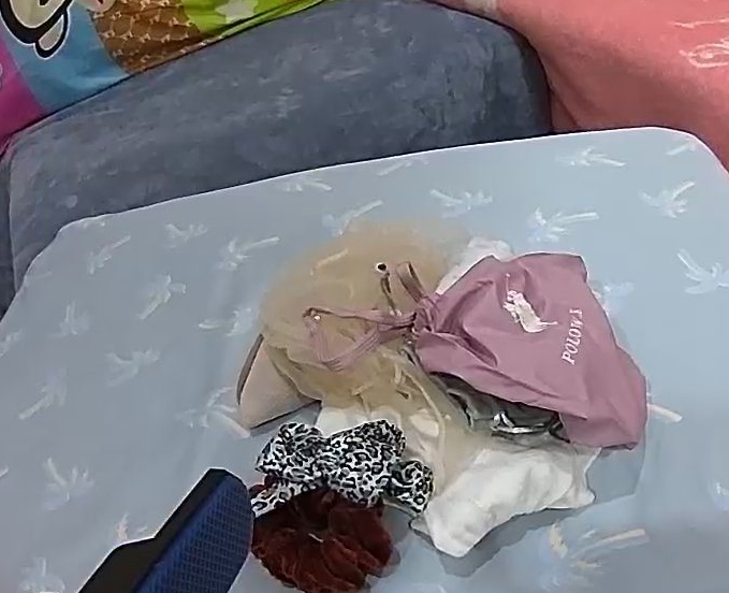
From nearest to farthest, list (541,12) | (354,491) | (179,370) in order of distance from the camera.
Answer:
(354,491)
(179,370)
(541,12)

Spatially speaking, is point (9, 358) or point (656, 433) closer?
point (656, 433)

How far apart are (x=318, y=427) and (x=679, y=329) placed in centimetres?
22.3

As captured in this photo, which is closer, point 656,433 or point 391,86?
point 656,433

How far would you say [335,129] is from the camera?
76.9 cm

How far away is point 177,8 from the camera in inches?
37.24

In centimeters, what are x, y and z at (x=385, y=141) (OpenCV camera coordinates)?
(2.3, -18.9, 79.6)

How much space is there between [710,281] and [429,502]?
0.793 ft

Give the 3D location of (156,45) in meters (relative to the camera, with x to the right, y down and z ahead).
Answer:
(-0.349, -0.386, 0.966)

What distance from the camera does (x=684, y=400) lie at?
0.33 m

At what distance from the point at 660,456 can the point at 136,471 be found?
31.1 cm

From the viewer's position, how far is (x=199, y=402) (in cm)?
42.4

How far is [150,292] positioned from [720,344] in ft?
1.42

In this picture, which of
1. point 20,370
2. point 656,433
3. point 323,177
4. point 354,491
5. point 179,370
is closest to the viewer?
point 354,491

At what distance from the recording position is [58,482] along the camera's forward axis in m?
0.40

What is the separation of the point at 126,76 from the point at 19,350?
0.60 metres

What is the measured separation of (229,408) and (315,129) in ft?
1.44

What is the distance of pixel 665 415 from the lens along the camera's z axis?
32.8 centimetres

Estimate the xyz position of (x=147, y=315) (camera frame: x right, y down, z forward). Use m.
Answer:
(-0.176, 0.015, 0.511)

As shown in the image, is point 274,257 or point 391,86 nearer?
point 274,257

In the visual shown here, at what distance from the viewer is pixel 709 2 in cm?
64.9

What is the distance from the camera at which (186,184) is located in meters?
0.71

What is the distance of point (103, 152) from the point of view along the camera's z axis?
2.530 feet
